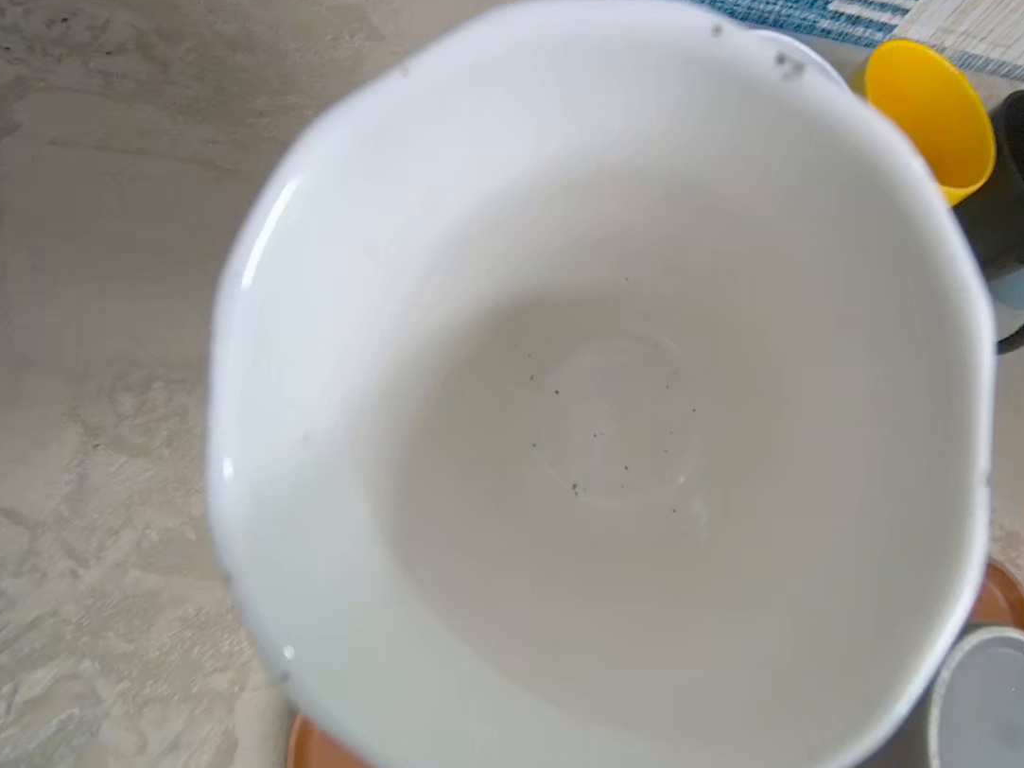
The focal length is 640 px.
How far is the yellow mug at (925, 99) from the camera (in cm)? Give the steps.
Actual size ≈ 8.2 cm
Opposite edges: (880, 44), (988, 177)
Size in the image = √((988 - 880)² + (177 - 44)²) = 171 px
Distance = focal length × actual size / size in the image = 640 × 8.2 / 171 = 30.7 cm
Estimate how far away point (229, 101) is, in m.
0.297
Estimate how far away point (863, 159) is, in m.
0.063
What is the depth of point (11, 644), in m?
0.217
